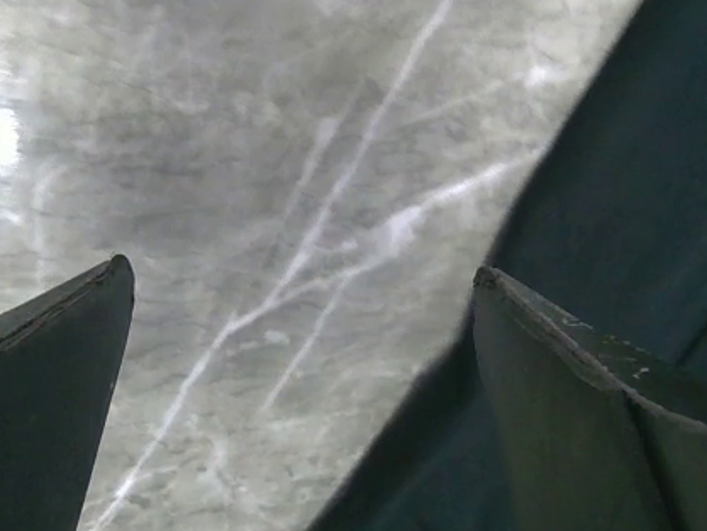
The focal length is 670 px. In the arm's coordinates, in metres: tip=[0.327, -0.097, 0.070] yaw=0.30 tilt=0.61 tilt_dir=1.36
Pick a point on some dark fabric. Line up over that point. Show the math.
Dark fabric: at (692, 217)
Where the gripper would land: (246, 194)
Gap right in the picture ≈ 0.168 m
Gap up in the picture ≈ -0.024 m
Picture right, in the arm's axes = (cos(yaw), sin(yaw)) = (cos(0.30), sin(0.30)) = (0.955, 0.296)
Picture up, in the arm's axes = (-sin(yaw), cos(yaw)) = (-0.296, 0.955)
Move = gap right * picture right + gap up * picture up = 0.168 * (0.955, 0.296) + (-0.024) * (-0.296, 0.955) = (0.168, 0.027) m
New position = tip + move = (0.327, -0.097) + (0.168, 0.027) = (0.495, -0.070) m
Length of the move = sqrt(0.168^2 + 0.027^2) = 0.170 m
Lined up to begin with (within 0.02 m)? 0.170 >= 0.02, so no
